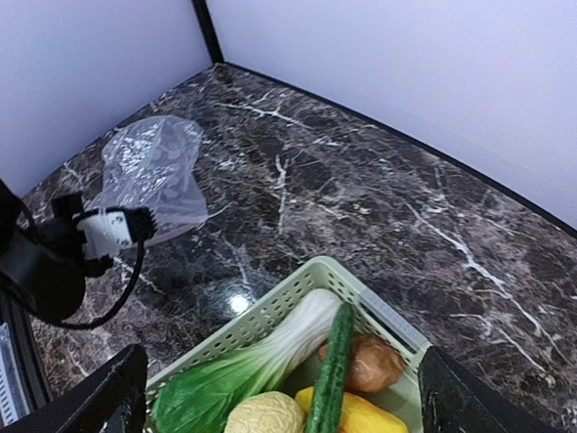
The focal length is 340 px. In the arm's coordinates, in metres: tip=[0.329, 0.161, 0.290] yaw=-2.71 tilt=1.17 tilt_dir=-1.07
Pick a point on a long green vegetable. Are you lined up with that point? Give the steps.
Long green vegetable: pixel (325, 412)
Going straight down, the gripper lands at: (321, 414)
Offset right in the image: about 0.003 m
Offset up in the image: about 0.002 m
Image right, in the arm's axes = (cos(yaw), sin(yaw)) = (cos(-2.71), sin(-2.71)) = (-0.908, -0.418)
Image up, in the arm's axes = (-sin(yaw), cos(yaw)) = (0.418, -0.908)
Move = offset right * image right + offset up * image up = 0.003 * (-0.908, -0.418) + 0.002 * (0.418, -0.908) = (-0.002, -0.003) m
Goal = tip + move = (0.329, 0.161) + (-0.002, -0.003) = (0.327, 0.158) m
Length of the move = sqrt((-0.002)^2 + (-0.003)^2) = 0.004 m
Lined up (within 0.02 m)? 0.004 < 0.02, so yes
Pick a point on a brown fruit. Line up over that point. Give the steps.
Brown fruit: pixel (377, 365)
Going straight down, the gripper lands at: (321, 414)
Offset right in the image: about 0.053 m
Offset up in the image: about 0.046 m
Image right, in the arm's axes = (cos(yaw), sin(yaw)) = (cos(-2.71), sin(-2.71)) = (-0.908, -0.418)
Image up, in the arm's axes = (-sin(yaw), cos(yaw)) = (0.418, -0.908)
Move = offset right * image right + offset up * image up = 0.053 * (-0.908, -0.418) + 0.046 * (0.418, -0.908) = (-0.029, -0.064) m
Goal = tip + move = (0.329, 0.161) + (-0.029, -0.064) = (0.300, 0.097) m
Length of the move = sqrt((-0.029)^2 + (-0.064)^2) = 0.070 m
Lined up to begin with (within 0.02 m)? 0.070 >= 0.02, so no
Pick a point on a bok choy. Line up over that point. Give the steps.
Bok choy: pixel (197, 401)
Going straight down, the gripper lands at: (321, 414)
Offset right in the image: about -0.116 m
Offset up in the image: about 0.011 m
Image right, in the arm's axes = (cos(yaw), sin(yaw)) = (cos(-2.71), sin(-2.71)) = (-0.908, -0.418)
Image up, in the arm's axes = (-sin(yaw), cos(yaw)) = (0.418, -0.908)
Move = offset right * image right + offset up * image up = -0.116 * (-0.908, -0.418) + 0.011 * (0.418, -0.908) = (0.110, 0.039) m
Goal = tip + move = (0.329, 0.161) + (0.110, 0.039) = (0.439, 0.200) m
Length of the move = sqrt(0.110^2 + 0.039^2) = 0.117 m
Lined up to begin with (within 0.02 m)? 0.117 >= 0.02, so no
